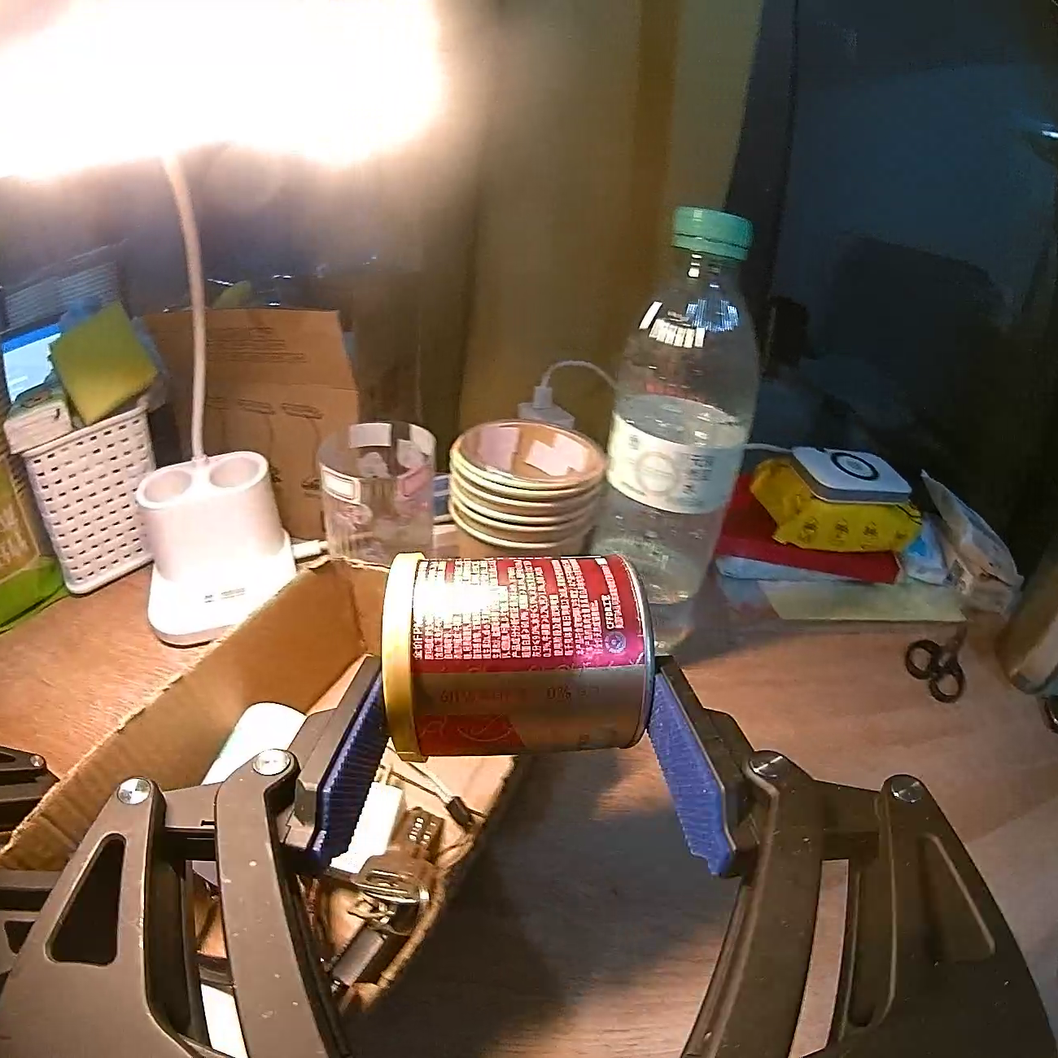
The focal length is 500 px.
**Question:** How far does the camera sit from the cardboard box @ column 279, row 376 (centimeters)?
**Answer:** 26.8 centimeters

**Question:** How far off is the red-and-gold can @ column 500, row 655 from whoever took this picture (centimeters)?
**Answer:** 10.4 centimeters

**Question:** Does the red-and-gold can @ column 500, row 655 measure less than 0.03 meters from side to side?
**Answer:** no

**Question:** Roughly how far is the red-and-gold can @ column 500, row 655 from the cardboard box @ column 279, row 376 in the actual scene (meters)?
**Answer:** 0.247 meters

